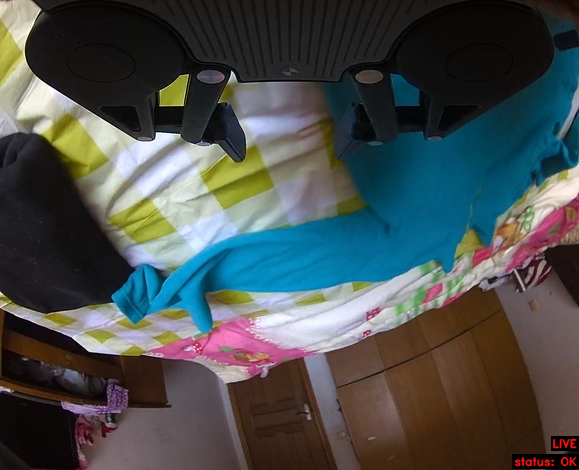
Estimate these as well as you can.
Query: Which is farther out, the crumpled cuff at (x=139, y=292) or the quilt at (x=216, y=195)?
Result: crumpled cuff
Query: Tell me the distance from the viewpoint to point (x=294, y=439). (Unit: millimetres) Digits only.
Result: 2052
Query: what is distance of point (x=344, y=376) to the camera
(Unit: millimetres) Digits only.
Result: 1901
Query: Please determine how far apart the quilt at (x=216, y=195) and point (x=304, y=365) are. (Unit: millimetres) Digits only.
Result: 2718
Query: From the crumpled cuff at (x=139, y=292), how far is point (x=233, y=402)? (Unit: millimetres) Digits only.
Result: 2844
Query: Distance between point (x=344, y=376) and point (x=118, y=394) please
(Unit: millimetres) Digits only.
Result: 1727
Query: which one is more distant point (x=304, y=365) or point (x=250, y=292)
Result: point (x=304, y=365)
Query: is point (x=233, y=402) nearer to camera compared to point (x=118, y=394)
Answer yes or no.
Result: no
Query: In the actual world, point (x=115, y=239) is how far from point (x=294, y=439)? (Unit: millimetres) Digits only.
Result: 2835
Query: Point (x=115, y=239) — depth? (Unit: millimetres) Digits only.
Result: 245
